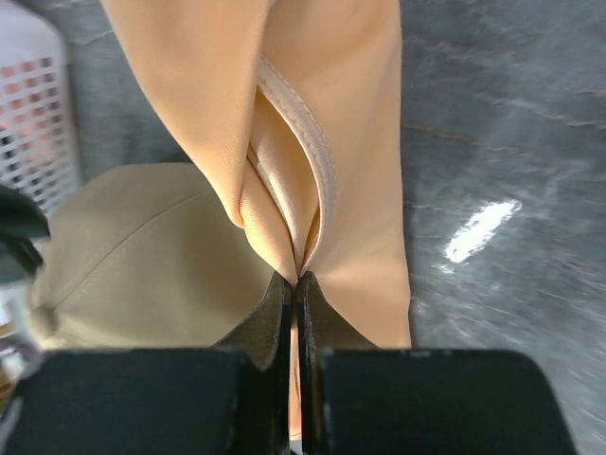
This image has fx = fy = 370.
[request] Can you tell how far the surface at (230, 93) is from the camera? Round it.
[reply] 4 in
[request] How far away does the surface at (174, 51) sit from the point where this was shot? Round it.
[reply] 4 in
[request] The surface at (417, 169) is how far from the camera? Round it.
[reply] 7 in
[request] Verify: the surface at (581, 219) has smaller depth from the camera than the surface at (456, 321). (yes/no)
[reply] yes
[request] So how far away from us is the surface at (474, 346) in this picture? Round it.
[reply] 8 in
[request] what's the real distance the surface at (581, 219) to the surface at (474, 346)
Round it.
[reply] 3 in
